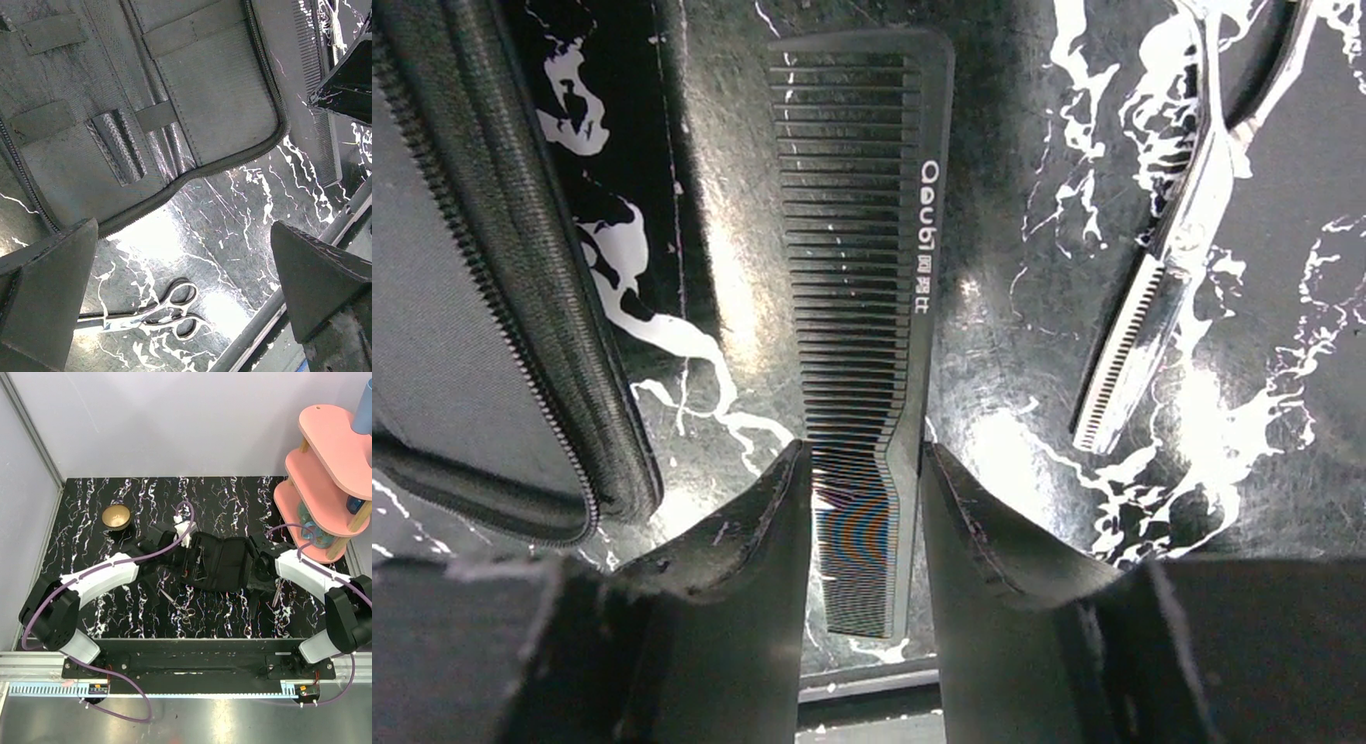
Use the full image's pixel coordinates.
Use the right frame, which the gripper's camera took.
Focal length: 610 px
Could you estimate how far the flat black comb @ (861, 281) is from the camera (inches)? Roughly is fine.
It's roughly 5 inches from the lens.
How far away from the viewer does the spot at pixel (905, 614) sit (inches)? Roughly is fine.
I'd estimate 8 inches.
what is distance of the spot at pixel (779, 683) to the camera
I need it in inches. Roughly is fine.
3 inches from the camera.
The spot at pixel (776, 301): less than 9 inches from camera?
Yes.
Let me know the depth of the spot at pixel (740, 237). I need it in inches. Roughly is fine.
Close to 6 inches.
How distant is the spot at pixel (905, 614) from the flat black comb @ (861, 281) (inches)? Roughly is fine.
My estimate is 5 inches.
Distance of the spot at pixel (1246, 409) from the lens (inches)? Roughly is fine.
That's 7 inches.
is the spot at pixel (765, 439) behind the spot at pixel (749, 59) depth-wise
Yes.
